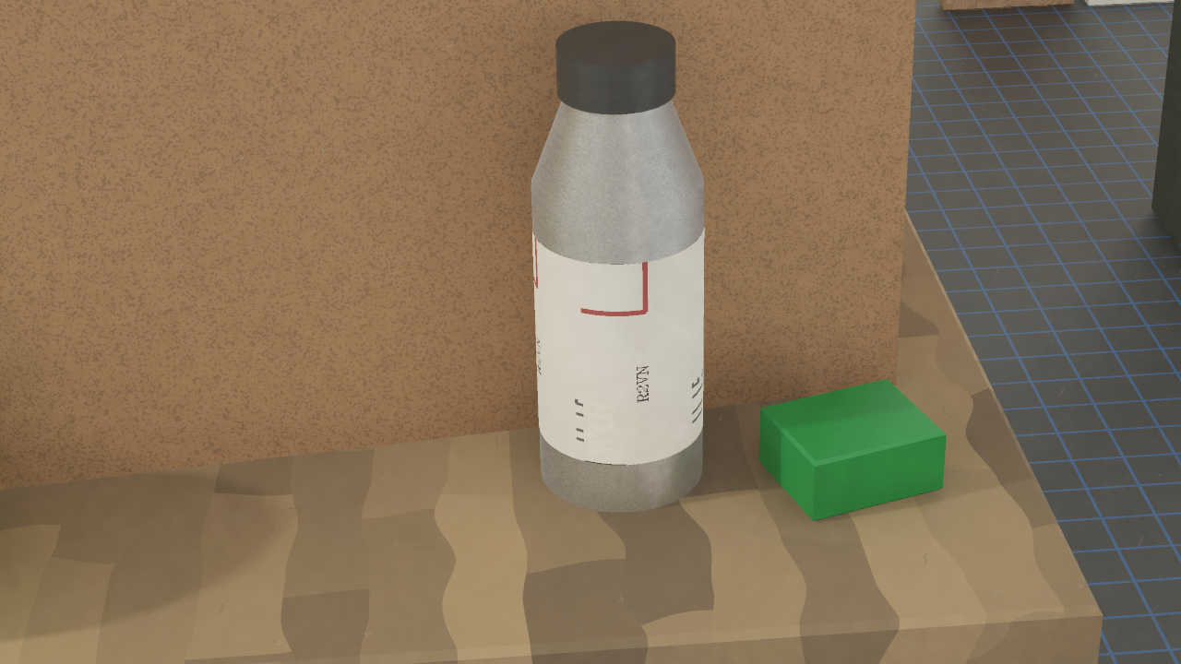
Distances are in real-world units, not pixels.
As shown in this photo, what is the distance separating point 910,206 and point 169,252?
7.831 ft

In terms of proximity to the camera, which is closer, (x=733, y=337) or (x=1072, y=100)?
(x=733, y=337)

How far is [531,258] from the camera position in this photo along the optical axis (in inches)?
24.63

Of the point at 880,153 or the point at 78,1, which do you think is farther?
the point at 880,153

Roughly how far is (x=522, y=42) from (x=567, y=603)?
145 mm

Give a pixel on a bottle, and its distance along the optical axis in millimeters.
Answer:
(618, 276), 578 millimeters

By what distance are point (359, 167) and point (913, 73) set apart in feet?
9.126

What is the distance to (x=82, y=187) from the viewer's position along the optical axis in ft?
1.938

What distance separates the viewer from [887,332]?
25.95 inches

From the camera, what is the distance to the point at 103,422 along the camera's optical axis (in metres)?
0.624

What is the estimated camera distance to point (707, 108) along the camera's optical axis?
61.4 centimetres

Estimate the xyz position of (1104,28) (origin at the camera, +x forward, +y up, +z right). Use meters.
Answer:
(3.454, 0.458, 0.775)

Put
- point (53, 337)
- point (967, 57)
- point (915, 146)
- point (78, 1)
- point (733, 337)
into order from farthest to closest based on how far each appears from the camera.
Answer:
point (967, 57)
point (915, 146)
point (733, 337)
point (53, 337)
point (78, 1)

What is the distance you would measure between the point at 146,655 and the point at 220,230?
115 millimetres

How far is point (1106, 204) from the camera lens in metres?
2.923

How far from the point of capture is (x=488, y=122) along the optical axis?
604mm

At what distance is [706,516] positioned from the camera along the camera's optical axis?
0.610 meters

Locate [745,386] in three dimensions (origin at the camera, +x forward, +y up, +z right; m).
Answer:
(0.659, -0.016, 0.045)
